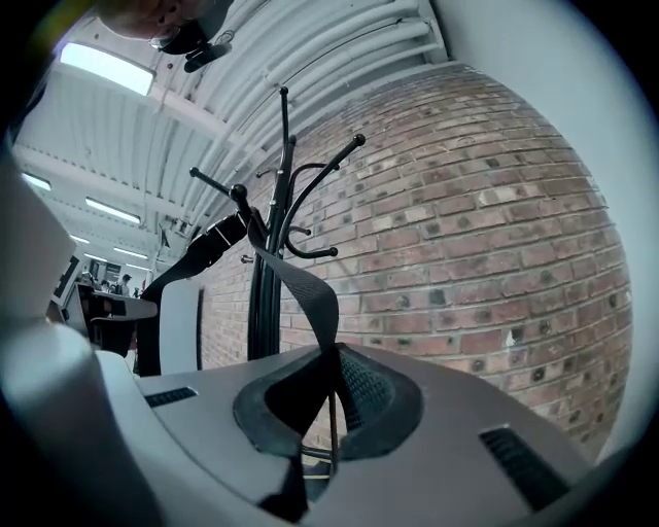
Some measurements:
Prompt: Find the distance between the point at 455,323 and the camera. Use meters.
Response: About 0.294 m.

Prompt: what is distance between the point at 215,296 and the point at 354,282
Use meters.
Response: About 1.265 m.

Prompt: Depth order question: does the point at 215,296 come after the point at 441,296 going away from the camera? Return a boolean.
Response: True

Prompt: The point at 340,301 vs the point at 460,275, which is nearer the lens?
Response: The point at 460,275.

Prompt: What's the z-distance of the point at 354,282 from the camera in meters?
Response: About 0.466 m.

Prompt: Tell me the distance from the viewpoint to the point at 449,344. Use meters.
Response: About 0.290 m.

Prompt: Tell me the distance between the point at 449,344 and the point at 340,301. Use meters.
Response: About 0.321 m.

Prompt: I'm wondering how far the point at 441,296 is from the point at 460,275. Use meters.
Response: About 0.071 m.

